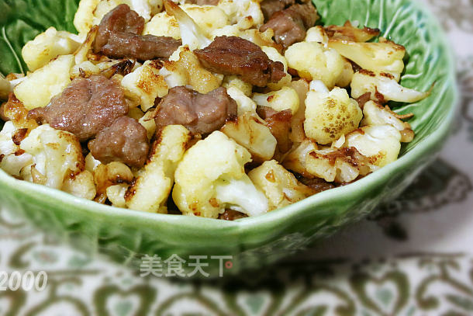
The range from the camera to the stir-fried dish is 31.8 centimeters.
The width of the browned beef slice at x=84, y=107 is 2.5 centimeters.
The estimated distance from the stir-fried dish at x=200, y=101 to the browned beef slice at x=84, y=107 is 4.8 centimeters.
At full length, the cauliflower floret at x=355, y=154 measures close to 4.0 centimeters.
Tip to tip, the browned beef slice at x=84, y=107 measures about 4.0 centimeters.
